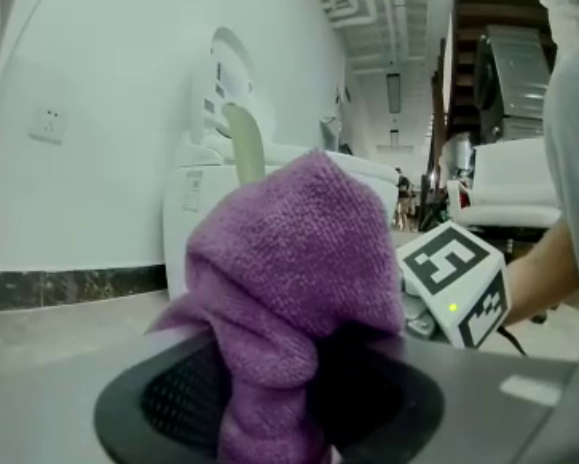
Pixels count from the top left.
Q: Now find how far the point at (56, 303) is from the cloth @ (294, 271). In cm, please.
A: 68.8
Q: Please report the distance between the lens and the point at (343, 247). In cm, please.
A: 7.4
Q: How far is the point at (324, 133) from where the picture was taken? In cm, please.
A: 210.4
